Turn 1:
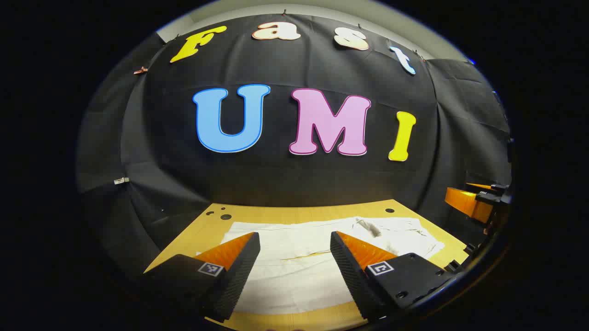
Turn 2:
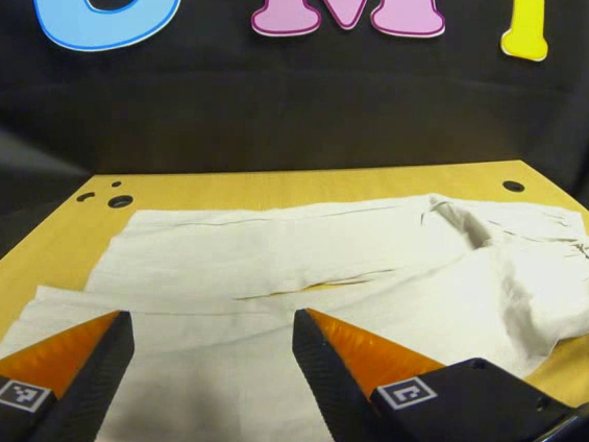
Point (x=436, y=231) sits 53.9 cm from the camera.
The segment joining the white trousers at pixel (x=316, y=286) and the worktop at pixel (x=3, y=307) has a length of 44.0 cm.
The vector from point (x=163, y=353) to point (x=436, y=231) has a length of 45.7 cm.
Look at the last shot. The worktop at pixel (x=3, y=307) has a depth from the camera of 32.4 cm.
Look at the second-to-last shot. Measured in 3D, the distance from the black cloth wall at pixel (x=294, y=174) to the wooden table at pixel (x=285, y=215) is 23.4 cm.
